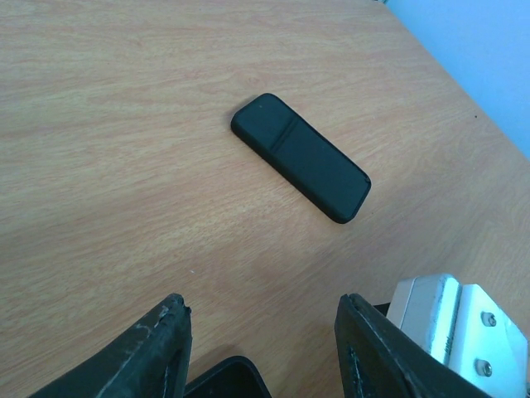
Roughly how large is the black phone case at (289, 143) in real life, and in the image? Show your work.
Physical span ≈ 15.4 cm
Edge pixels: (245, 105), (360, 206)
Span in pixels = √((360 − 245)² + (206 − 105)²) = 153 px
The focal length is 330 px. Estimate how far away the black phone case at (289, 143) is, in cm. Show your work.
Distance from the camera = focal length × physical span / span in pixels = 330 × 15.4 / 153 = 33.2 cm
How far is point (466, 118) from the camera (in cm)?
59.4
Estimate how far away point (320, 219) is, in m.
0.308
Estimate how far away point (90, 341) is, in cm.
18.4
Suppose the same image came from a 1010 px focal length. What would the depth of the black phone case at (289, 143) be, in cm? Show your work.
Distance from the camera = focal length × physical span / span in pixels = 1010 × 15.4 / 153 = 101.7 cm
